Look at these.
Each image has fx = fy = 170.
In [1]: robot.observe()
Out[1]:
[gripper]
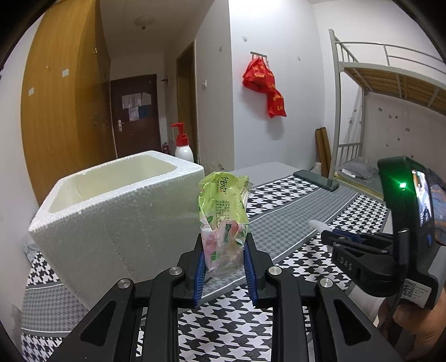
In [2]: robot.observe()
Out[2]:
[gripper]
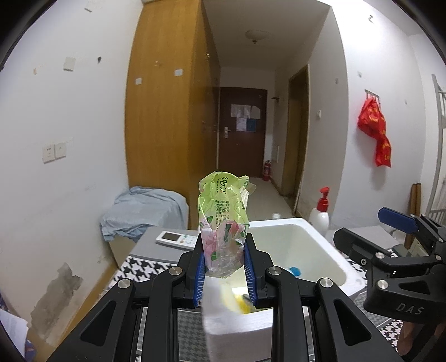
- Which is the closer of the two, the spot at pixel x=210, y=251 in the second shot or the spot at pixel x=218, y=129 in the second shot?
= spot at pixel x=210, y=251 in the second shot
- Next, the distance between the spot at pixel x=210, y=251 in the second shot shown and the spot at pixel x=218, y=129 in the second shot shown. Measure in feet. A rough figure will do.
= 12
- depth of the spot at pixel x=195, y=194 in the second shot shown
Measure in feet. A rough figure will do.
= 5
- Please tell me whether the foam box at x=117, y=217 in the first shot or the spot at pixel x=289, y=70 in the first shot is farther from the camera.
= spot at pixel x=289, y=70 in the first shot
